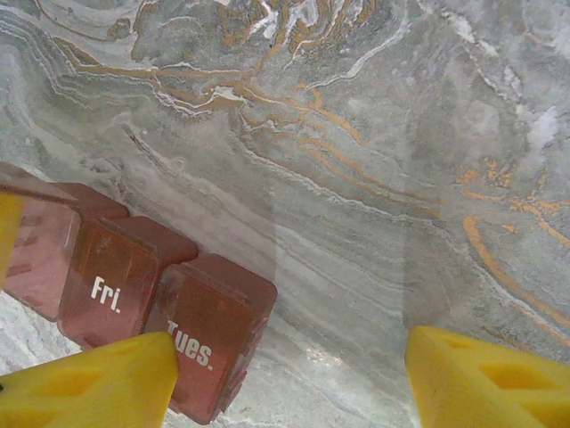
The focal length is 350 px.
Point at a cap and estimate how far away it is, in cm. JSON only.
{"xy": [54, 209], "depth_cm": 9.7}
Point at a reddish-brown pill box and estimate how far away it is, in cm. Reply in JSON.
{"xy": [212, 303], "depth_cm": 9.1}
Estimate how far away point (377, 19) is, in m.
0.09
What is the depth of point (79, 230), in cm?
9.8
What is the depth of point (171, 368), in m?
0.09
